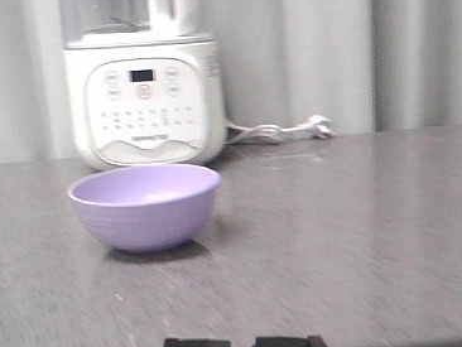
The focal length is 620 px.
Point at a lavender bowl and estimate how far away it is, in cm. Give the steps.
Pixel: (136, 208)
Edges: (79, 214), (212, 202)
Size in the image = sqrt((212 - 79)^2 + (214 - 202)^2) = 134 px
Actual size ≈ 11.4 cm
Distance = focal length * actual size / size in the image = 620 * 11.4 / 134 = 52.7 cm
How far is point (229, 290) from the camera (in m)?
0.471
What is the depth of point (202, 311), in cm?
44.2
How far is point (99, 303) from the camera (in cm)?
46.5
